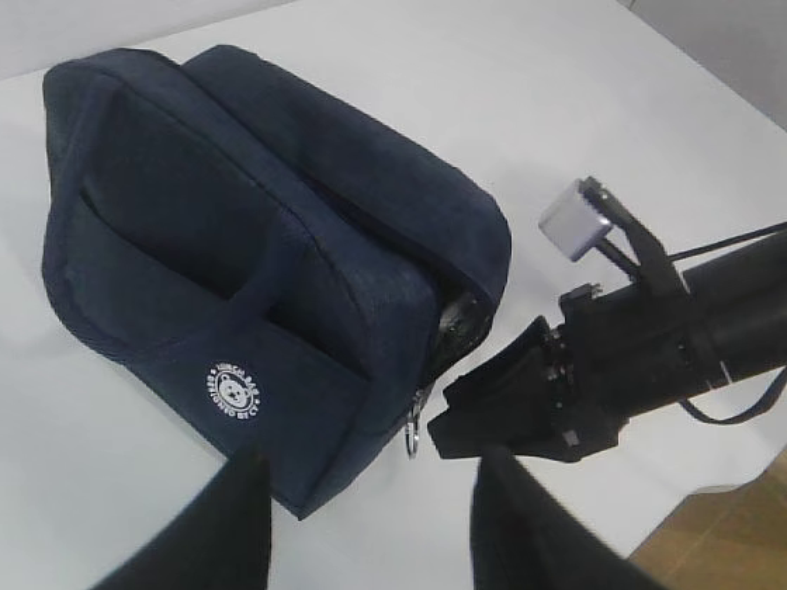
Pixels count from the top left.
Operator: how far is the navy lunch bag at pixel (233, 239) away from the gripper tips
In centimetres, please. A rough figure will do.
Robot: 21 cm.
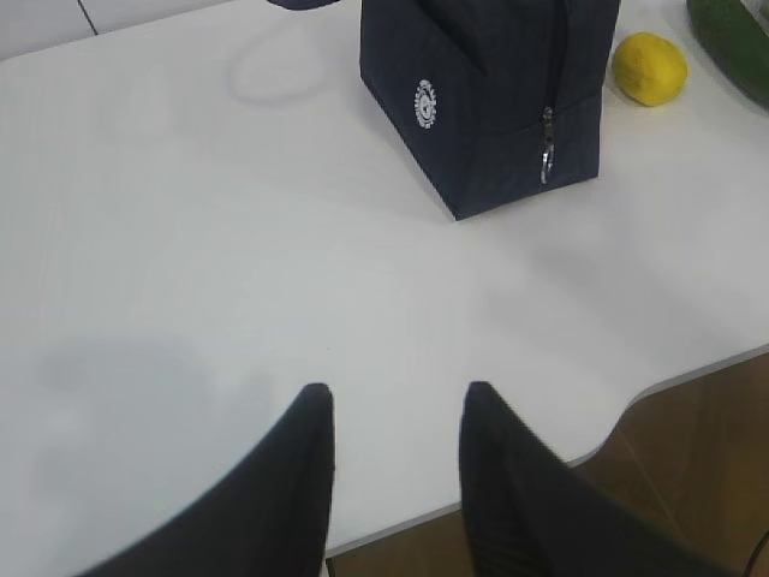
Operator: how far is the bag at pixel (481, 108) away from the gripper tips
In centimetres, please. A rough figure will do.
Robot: 31 cm.
